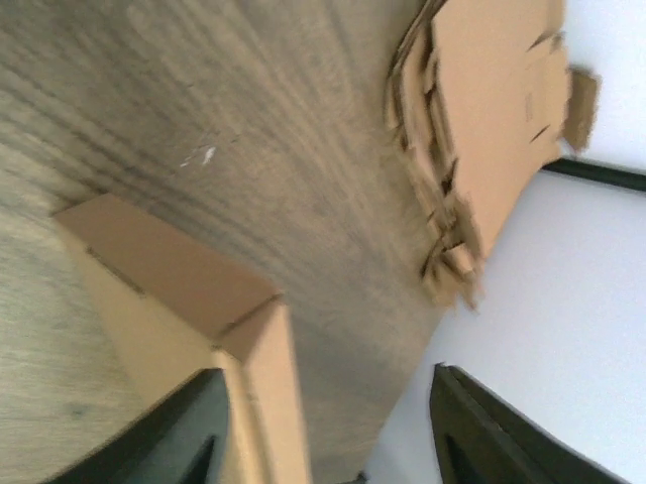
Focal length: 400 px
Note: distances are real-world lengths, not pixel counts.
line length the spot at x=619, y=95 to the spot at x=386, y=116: 48 cm
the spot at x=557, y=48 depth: 54 cm
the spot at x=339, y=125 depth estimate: 33 cm
